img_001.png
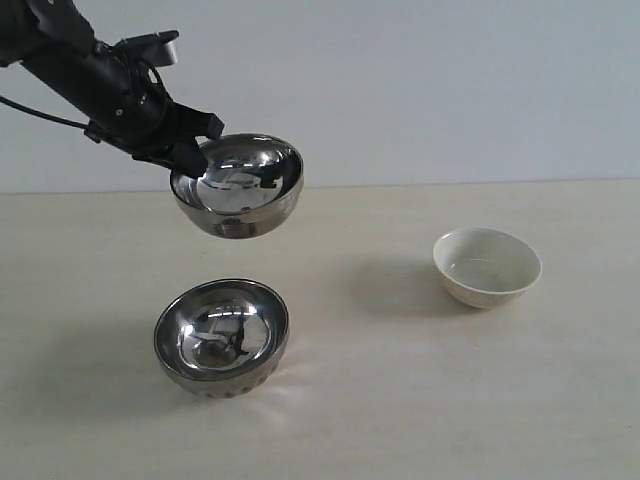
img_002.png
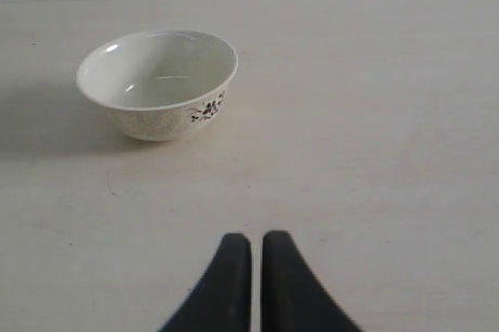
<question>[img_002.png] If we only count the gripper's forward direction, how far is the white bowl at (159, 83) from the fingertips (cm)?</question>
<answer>35.7 centimeters</answer>
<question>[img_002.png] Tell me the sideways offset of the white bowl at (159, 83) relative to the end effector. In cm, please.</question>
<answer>8.4 centimeters to the left</answer>
